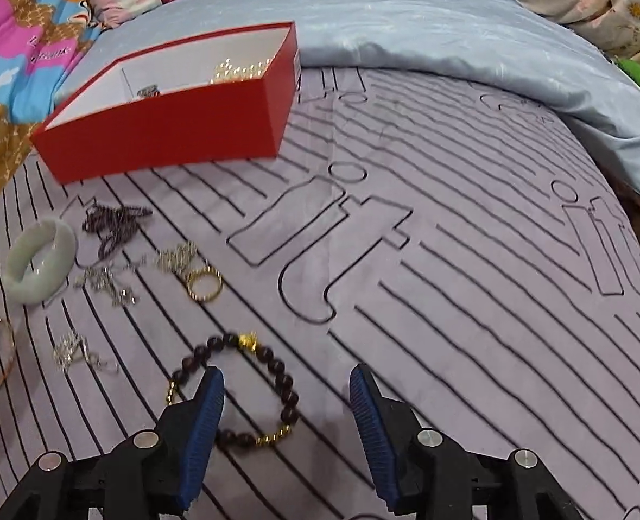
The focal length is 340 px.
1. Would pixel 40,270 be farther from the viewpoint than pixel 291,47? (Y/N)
N
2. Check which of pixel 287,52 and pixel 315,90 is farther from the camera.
pixel 315,90
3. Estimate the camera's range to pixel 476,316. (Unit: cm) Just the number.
15.8
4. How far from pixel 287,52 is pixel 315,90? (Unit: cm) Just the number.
5.5
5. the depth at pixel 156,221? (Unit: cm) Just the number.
20.9
